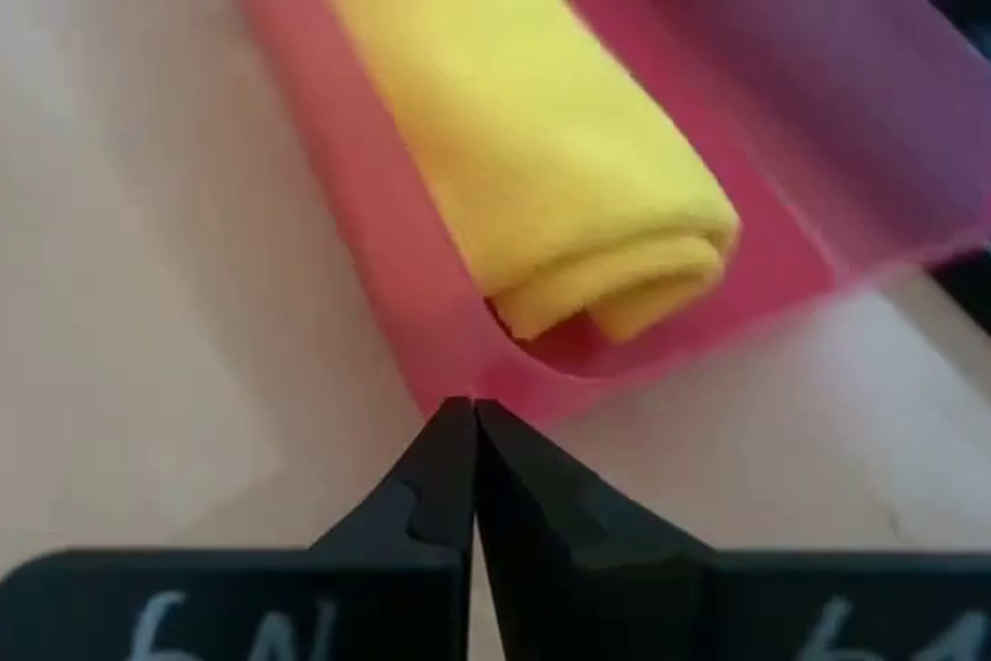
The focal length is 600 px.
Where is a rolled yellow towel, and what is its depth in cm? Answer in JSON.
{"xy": [560, 166], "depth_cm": 13.6}
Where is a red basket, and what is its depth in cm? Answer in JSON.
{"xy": [386, 276], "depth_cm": 15.8}
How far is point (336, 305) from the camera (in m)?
0.164
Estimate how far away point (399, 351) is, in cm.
15.9
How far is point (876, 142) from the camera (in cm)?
23.5
